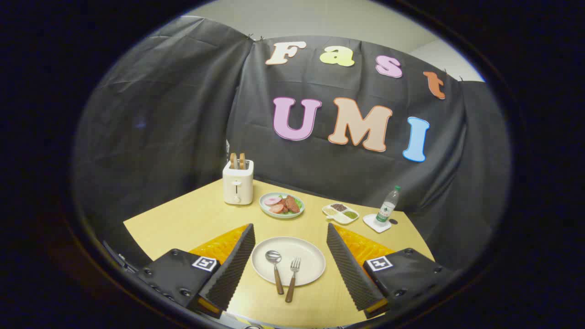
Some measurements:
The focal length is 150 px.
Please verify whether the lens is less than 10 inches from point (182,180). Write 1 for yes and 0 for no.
0

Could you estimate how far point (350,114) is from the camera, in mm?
760

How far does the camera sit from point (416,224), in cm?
79.9

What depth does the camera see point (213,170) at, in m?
0.920

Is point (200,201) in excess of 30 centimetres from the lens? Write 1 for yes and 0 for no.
1

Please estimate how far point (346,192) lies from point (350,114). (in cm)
54.2

